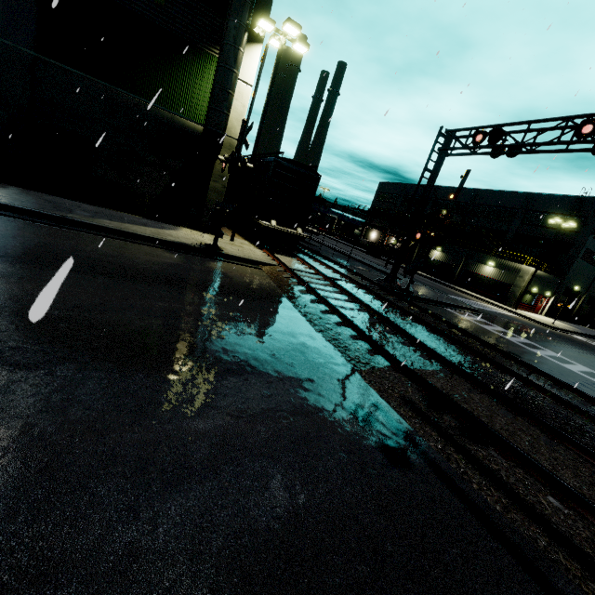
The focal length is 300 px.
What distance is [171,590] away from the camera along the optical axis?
212cm

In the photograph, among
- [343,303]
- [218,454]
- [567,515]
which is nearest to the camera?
[218,454]

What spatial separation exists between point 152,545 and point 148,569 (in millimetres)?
163

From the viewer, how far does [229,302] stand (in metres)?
7.97

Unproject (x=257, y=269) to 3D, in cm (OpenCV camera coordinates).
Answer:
(-172, -124, 1296)

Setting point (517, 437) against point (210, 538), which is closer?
point (210, 538)

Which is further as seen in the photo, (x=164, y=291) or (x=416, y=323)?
(x=416, y=323)

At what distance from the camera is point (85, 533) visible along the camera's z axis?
90.0 inches

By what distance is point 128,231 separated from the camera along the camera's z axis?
10.8 meters

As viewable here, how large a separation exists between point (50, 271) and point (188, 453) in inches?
221

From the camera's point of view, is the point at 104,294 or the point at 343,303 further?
the point at 343,303

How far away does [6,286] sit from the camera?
5.26 metres

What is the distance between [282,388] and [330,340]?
9.51ft

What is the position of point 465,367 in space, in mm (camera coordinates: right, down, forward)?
(4980, 2083, 8828)

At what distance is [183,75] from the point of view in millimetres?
13281

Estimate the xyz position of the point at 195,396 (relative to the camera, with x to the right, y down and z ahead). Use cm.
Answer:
(-141, 137, 411)

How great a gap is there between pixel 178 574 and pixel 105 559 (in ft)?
1.78

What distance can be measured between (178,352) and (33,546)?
2.99m

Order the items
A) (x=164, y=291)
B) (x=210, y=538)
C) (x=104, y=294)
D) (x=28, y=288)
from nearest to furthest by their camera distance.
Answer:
(x=210, y=538), (x=28, y=288), (x=104, y=294), (x=164, y=291)

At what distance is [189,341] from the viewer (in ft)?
17.8

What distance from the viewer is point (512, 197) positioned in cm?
4312

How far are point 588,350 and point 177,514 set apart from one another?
29.4 metres

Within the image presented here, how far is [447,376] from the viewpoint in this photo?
24.6ft
